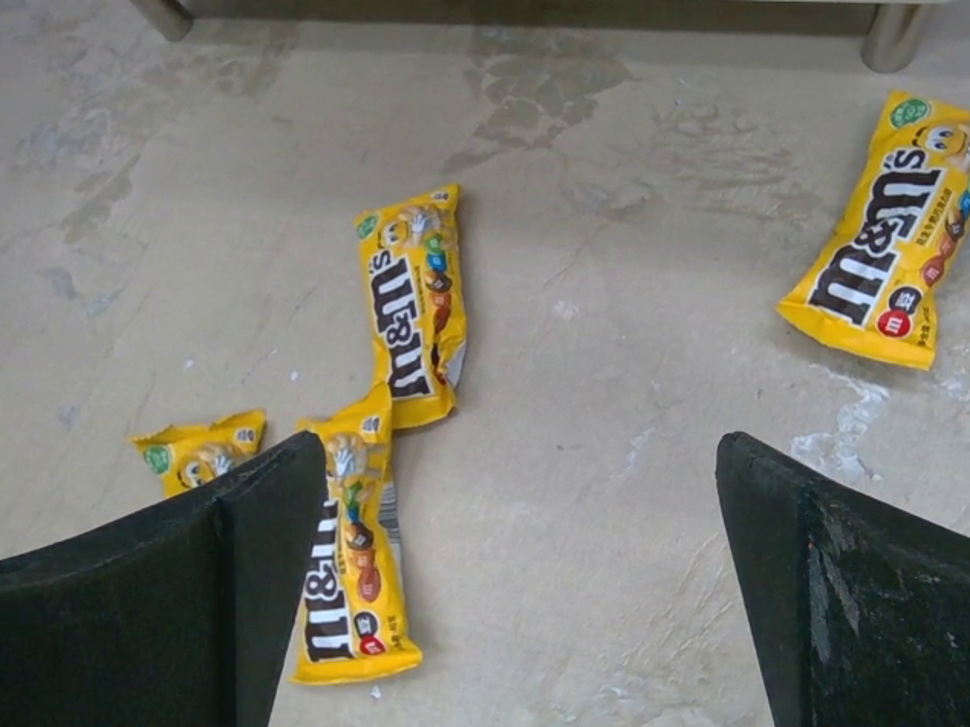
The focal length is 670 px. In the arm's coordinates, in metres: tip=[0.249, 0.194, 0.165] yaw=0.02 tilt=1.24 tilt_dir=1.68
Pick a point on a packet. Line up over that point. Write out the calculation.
Packet: at (860, 305)
Going straight down, the gripper lands at: (617, 527)
Error right in the picture ~ 0.110 m
Error up in the picture ~ 0.088 m
Picture right, in the arm's axes = (cos(yaw), sin(yaw)) = (cos(0.02), sin(0.02)) = (1.000, 0.020)
Picture up, in the arm's axes = (-sin(yaw), cos(yaw)) = (-0.020, 1.000)
Move = error right * picture right + error up * picture up = 0.110 * (1.000, 0.020) + 0.088 * (-0.020, 1.000) = (0.108, 0.090) m
Target = tip + move = (0.249, 0.194) + (0.108, 0.090) = (0.357, 0.284) m
Distance to move = sqrt(0.108**2 + 0.090**2) = 0.141 m
Lined up to begin with (within 0.02 m)? 0.141 >= 0.02, so no
